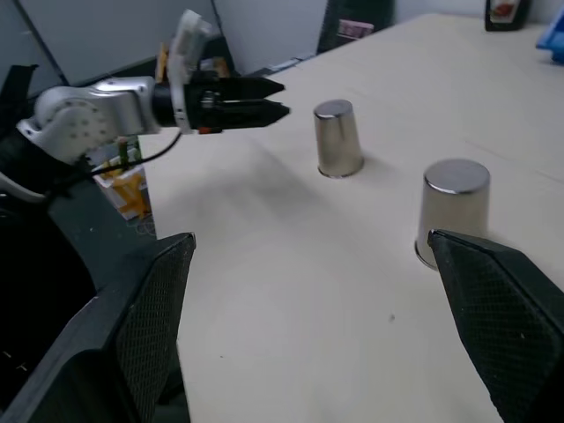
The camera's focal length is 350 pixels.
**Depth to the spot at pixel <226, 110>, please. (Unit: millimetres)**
335

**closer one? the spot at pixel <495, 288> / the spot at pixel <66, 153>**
spot at pixel <495, 288>

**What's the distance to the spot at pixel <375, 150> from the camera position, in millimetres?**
446

